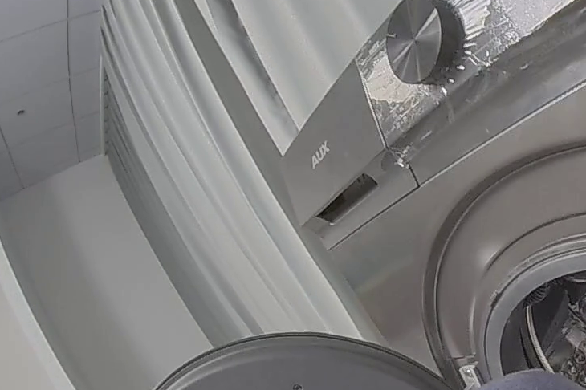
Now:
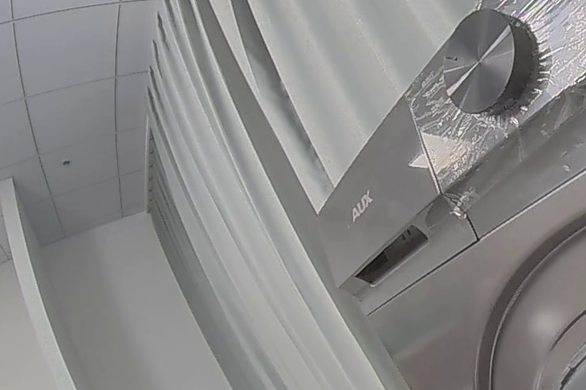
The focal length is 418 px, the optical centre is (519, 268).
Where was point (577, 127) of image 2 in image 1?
[495, 97]
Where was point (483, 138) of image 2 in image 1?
[419, 103]
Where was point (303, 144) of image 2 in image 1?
[262, 80]
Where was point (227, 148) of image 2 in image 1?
[186, 87]
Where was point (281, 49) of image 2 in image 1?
out of view
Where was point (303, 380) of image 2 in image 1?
[270, 315]
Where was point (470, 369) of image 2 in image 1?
[419, 293]
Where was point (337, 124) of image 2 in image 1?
[296, 58]
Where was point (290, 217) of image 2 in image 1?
[252, 153]
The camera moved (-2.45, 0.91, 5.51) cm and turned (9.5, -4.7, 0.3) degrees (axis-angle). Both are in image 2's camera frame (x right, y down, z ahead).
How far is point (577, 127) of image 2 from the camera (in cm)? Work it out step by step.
Same point in image 1: (495, 97)
Lens distortion: too large to triangulate
Estimated depth ~ 21.2 cm
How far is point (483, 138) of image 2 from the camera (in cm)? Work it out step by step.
Same point in image 1: (419, 103)
Lens distortion: too large to triangulate
Estimated depth ~ 24.1 cm
